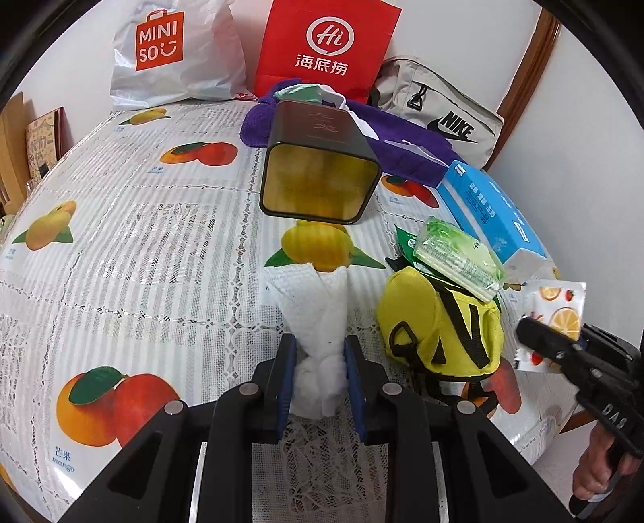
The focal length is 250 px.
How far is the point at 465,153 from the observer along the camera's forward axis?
44.1 cm

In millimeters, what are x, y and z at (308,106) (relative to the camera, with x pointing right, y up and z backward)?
(-9, 166, -194)

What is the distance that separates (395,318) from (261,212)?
0.403 feet

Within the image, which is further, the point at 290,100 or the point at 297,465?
the point at 290,100

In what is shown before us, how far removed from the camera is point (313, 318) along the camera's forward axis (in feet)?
0.424

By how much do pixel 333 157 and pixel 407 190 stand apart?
0.531ft

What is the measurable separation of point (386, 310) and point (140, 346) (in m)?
0.140

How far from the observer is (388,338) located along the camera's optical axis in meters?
0.134

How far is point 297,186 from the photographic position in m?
0.164

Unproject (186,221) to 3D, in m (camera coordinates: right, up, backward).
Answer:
(-0.094, 0.042, -0.156)

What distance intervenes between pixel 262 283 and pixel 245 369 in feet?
0.173

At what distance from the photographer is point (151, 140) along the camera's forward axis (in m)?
0.210

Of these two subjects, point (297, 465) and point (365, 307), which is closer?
point (297, 465)

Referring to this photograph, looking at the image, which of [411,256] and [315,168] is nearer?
[315,168]

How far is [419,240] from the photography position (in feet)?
0.536

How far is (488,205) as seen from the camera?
0.214m

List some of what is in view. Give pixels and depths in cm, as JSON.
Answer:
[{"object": "open tin", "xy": [320, 189], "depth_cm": 16.8}, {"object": "rolled white cloth", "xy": [316, 314], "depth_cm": 13.1}, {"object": "bench", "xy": [133, 250], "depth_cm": 13.0}]

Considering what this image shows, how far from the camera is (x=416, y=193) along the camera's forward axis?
276 mm
